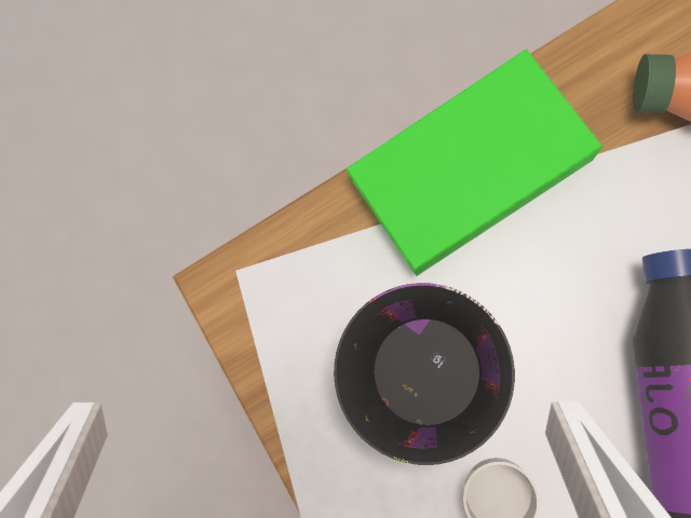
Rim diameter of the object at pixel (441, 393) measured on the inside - 8cm
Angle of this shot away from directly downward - 12 deg
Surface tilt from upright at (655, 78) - 77 deg
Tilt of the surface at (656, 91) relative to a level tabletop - 38 deg
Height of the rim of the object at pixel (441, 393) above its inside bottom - 7cm
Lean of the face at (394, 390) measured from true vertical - 90 deg
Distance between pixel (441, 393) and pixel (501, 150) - 13cm
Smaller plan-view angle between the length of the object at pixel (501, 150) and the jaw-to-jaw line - 33 deg
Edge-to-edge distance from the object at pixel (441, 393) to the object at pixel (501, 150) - 2cm
